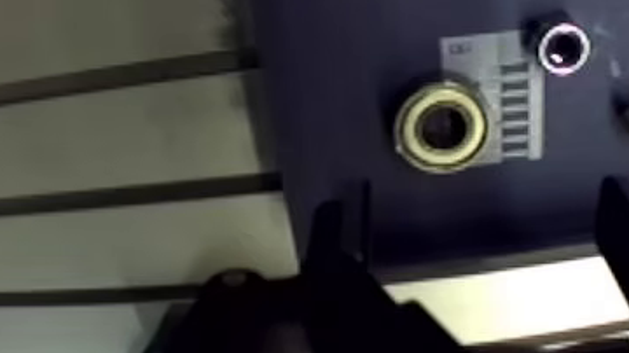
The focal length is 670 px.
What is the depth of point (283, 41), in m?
0.200
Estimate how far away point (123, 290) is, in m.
0.282
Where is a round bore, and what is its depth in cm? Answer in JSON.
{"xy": [441, 123], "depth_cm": 23.6}
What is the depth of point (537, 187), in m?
0.251
